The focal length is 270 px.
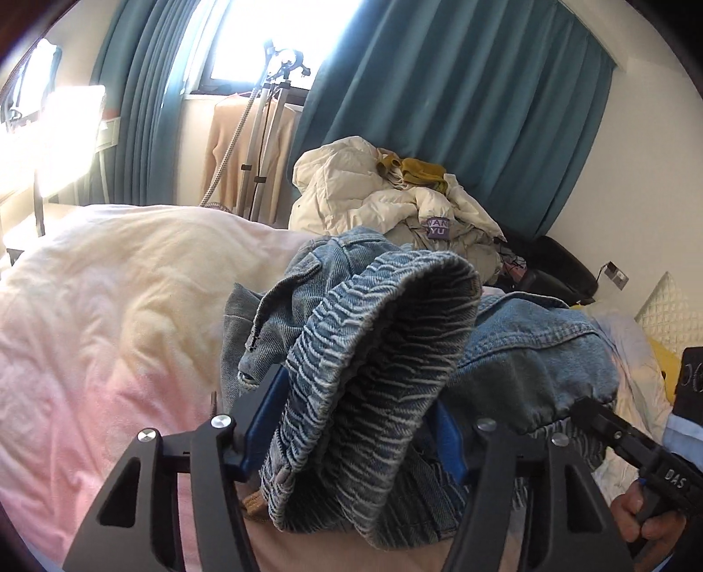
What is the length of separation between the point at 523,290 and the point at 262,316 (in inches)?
43.53

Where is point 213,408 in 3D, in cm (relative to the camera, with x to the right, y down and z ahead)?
(-10.8, 8.3, 18.1)

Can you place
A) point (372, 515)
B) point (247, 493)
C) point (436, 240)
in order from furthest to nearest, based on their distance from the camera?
point (436, 240) → point (247, 493) → point (372, 515)

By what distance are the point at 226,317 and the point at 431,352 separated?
176 mm

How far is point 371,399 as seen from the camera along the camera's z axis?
0.344ft

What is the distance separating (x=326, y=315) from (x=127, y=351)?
197 mm

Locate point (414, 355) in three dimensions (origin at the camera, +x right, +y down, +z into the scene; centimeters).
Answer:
(2.5, 2.1, 10.3)

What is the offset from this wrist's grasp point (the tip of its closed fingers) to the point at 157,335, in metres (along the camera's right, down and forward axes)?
(-0.174, -0.004, 0.067)

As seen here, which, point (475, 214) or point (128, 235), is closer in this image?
point (128, 235)

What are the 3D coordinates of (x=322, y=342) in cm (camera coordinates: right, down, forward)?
(-1.1, 1.6, 10.5)

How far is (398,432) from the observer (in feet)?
0.301

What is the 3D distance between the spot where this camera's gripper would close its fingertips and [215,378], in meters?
0.141

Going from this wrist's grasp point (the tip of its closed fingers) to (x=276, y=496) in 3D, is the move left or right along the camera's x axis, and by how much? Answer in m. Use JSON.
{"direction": "left", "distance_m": 0.032}

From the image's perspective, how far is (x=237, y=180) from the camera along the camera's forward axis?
111.1cm

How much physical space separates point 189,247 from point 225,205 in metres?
1.071

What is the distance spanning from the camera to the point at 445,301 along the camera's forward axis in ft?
0.334

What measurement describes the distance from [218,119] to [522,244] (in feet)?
6.290

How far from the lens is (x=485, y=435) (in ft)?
0.222

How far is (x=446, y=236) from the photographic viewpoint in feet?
2.910

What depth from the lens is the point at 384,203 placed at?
0.877m

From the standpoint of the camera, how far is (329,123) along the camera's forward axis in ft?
3.440

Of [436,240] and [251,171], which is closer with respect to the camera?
[436,240]

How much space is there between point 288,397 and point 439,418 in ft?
0.201

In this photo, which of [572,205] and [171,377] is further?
[572,205]

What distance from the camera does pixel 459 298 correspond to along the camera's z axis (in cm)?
10.0

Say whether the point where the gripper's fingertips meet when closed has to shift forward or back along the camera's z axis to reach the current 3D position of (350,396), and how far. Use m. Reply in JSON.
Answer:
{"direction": "back", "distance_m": 0.021}

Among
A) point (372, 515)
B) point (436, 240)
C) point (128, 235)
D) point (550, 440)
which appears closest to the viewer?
point (550, 440)
